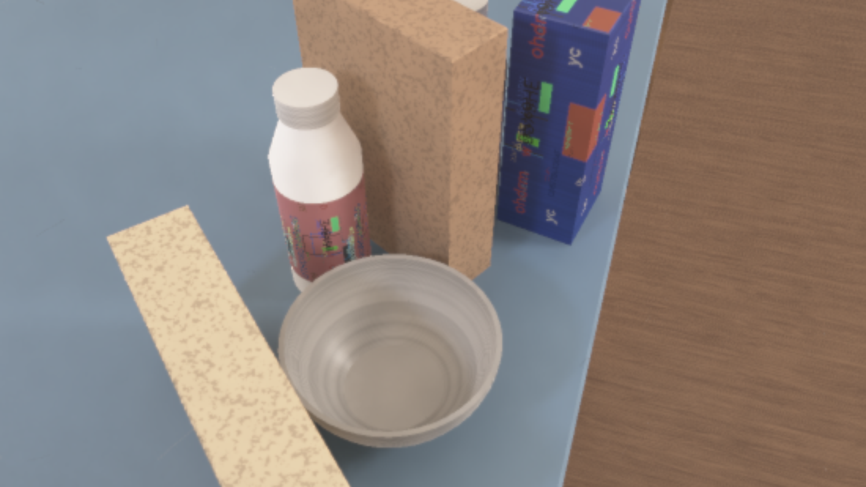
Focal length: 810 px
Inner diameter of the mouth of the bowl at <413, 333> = 10.0 cm
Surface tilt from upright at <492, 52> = 0°
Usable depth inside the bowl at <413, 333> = 4.1 cm
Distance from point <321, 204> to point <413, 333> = 8.5 cm
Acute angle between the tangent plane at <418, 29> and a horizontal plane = 1°
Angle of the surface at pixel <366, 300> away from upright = 32°
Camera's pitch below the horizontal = 47°
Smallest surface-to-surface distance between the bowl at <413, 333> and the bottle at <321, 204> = 1.4 cm
